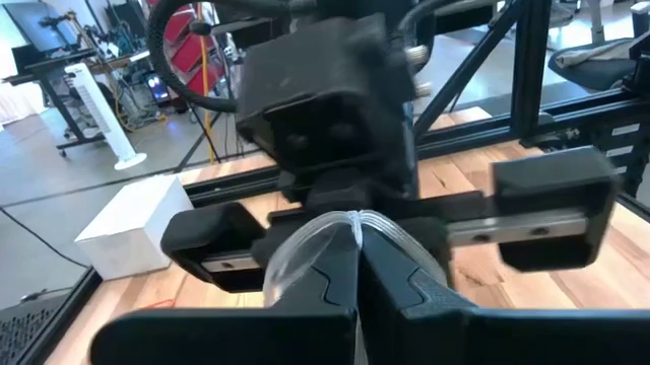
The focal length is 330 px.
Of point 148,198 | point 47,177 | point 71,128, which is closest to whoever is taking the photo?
point 148,198

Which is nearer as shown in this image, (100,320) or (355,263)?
(355,263)

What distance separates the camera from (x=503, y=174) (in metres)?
0.115

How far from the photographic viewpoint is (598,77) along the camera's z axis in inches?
53.29

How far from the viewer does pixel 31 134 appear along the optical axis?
458.9 cm

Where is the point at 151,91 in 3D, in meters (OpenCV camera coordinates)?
(-2.284, -1.222, 4.242)

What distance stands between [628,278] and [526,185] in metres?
0.320

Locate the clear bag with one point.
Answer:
(351, 219)

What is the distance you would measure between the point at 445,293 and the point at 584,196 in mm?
84

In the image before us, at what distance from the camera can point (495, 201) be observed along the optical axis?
125 millimetres

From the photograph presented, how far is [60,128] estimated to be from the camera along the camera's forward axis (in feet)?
14.330

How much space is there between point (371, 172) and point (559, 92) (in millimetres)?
1947

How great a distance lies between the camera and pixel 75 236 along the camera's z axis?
6.938 feet

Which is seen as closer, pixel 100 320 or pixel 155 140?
pixel 100 320

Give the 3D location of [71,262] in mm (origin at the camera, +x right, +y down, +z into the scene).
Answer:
(-1476, 441, 1875)

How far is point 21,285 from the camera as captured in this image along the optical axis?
5.920 feet

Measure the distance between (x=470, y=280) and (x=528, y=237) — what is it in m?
0.258

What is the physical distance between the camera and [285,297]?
0.061 metres
